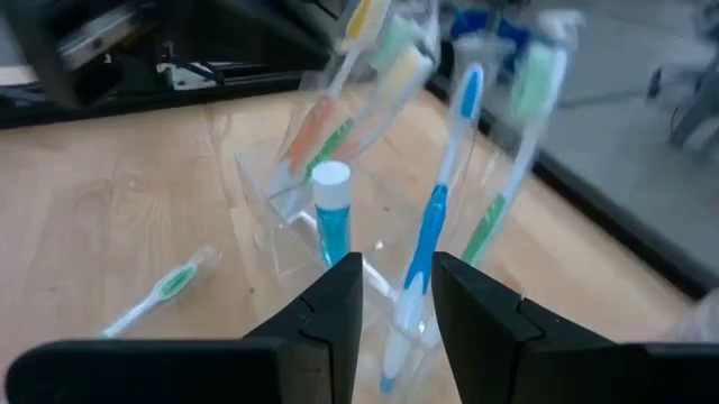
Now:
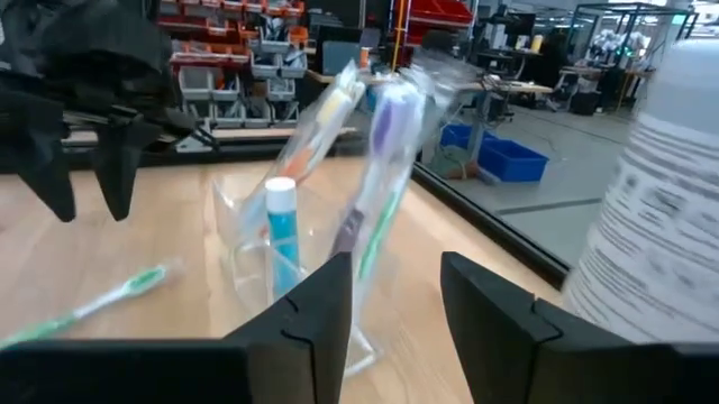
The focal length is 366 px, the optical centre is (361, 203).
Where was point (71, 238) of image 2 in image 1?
[77, 220]
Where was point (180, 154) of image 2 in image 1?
[178, 92]
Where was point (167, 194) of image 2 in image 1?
[176, 149]
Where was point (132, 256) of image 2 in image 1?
[153, 242]
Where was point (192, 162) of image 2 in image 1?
[195, 100]
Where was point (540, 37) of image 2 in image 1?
out of view
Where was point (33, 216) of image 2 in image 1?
[27, 190]
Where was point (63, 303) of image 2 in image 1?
[90, 314]
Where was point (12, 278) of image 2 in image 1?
[25, 282]
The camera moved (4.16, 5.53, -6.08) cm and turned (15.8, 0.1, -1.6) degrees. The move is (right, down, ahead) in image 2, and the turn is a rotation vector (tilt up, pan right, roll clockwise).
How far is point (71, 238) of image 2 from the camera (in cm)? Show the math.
Match in image 1: (77, 220)
Lens distortion: small
Corrected for the turn = (77, 220) rotated by (-15.8, -0.1, 1.6) degrees = (60, 317)
Shift in y = 317 - 238 = 79 px
Pixels from centre = 317 - 203 = 114 px
Depth = (focal length × move down - pixels from centre × move ahead) / shift = (366 × 5.53 - 114 × (-6.08)) / 79 = (2023.98 - (-693.12)) / 79 = 2717.1 / 79 = 34.4 cm
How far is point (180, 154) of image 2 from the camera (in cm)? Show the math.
Match in image 1: (178, 92)
Lens distortion: small
Corrected for the turn = (178, 92) rotated by (-15.8, -0.1, 1.6) degrees = (187, 191)
Shift in y = 191 - 154 = 37 px
Pixels from centre = 191 - 203 = -12 px
Depth = (focal length × move down - pixels from centre × move ahead) / shift = (366 × 5.53 - (-12) × (-6.08)) / 37 = (2023.98 - 72.96) / 37 = 1951.02 / 37 = 52.7 cm
